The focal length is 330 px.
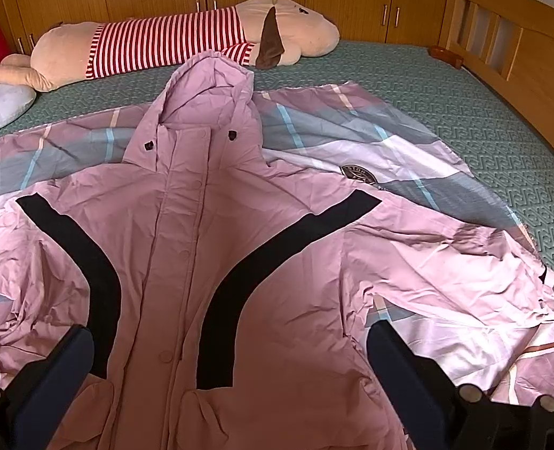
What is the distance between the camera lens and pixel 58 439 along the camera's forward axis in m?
0.238

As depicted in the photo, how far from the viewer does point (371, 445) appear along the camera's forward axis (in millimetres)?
268

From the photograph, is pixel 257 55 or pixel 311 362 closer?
pixel 311 362

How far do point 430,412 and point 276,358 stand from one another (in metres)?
0.300

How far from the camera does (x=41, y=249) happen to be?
1.306ft

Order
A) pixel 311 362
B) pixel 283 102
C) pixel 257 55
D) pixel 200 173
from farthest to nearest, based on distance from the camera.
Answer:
pixel 257 55 > pixel 283 102 > pixel 200 173 > pixel 311 362

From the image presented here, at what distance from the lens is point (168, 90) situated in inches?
23.03

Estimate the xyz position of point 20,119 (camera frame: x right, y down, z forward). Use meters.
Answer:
(-0.762, -0.332, 0.733)

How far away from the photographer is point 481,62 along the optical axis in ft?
3.444

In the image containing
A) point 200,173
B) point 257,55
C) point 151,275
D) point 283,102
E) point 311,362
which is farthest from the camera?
point 257,55

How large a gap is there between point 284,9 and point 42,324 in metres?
1.053

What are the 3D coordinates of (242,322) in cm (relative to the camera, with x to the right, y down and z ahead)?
(-4.1, 11.7, 38.4)

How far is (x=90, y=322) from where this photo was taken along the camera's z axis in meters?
0.361

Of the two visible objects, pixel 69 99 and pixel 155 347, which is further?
pixel 69 99

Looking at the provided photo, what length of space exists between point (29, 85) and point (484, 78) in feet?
5.525

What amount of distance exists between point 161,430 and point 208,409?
0.059 meters

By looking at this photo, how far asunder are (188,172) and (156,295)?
229 mm

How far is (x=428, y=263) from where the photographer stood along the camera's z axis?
0.426 m

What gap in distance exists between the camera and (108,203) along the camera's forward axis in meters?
0.486

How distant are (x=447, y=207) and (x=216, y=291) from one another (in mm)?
442

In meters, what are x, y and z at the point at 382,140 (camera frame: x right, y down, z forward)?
(0.235, -0.184, 0.679)

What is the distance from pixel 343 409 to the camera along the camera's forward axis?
27.9cm

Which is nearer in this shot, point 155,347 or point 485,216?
point 155,347
